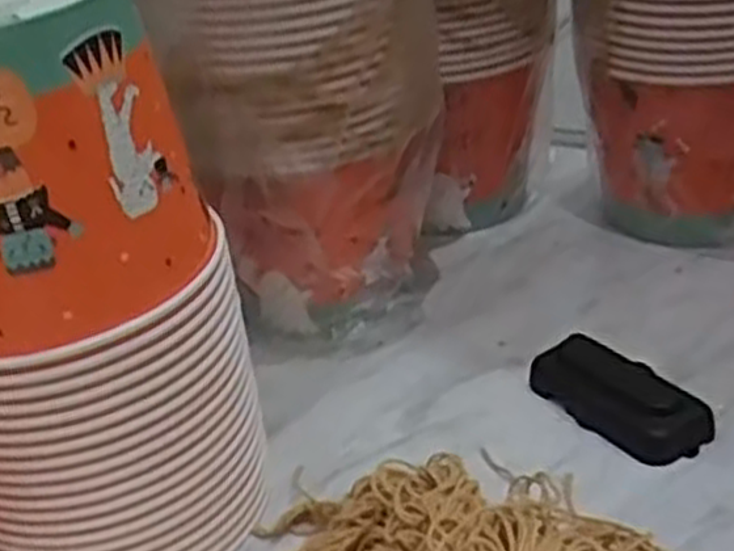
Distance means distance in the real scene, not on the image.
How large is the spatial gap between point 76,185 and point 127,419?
11.5 centimetres

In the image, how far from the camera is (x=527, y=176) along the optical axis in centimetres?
80.7

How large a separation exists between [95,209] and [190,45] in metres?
0.18

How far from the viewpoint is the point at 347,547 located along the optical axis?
47.5cm

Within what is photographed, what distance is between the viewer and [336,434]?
0.59m

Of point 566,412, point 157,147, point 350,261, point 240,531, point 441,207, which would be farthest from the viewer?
point 441,207

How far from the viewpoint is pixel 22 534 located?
46.3cm

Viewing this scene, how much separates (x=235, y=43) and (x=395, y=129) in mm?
113

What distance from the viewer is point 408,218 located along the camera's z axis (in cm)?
65.3

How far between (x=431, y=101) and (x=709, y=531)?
1.019ft

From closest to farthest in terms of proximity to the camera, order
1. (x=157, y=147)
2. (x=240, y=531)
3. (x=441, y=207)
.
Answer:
(x=157, y=147) < (x=240, y=531) < (x=441, y=207)

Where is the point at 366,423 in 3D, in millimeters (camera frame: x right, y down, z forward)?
(0, 88, 590)

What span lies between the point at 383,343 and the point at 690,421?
20.7 centimetres

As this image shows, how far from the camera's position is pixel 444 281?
0.72 meters

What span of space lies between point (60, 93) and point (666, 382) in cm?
37.1

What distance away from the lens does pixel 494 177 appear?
0.77 m

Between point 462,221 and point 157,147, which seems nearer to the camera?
point 157,147

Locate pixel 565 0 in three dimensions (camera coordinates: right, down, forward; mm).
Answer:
(157, -217, 781)

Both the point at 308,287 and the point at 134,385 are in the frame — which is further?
the point at 308,287

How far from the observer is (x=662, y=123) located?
677 mm

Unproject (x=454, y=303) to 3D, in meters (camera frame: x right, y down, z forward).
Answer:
(0.061, 0.020, 0.690)

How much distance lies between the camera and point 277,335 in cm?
66.8

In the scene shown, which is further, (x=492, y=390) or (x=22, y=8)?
(x=492, y=390)
